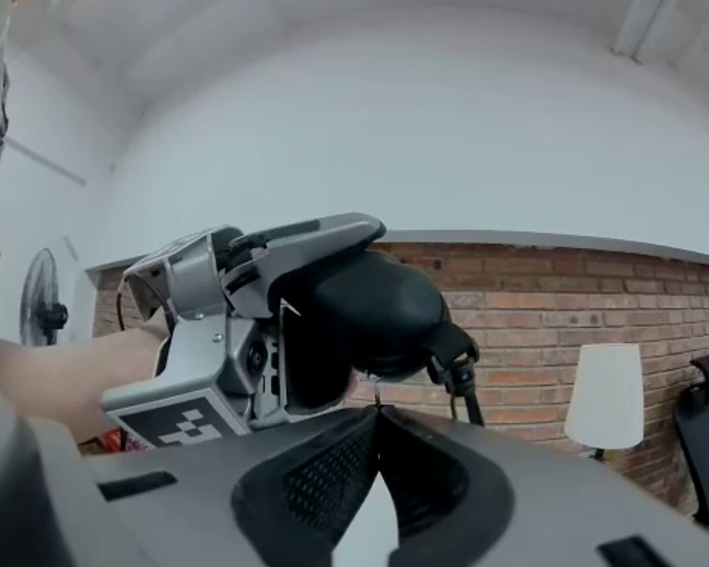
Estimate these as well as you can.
point (x=305, y=181) to the case @ (x=362, y=308) straight line (cm): 72
the case @ (x=362, y=308) depth (from camera) (cm): 12
closer one (point (x=503, y=288), point (x=184, y=196)): point (x=503, y=288)
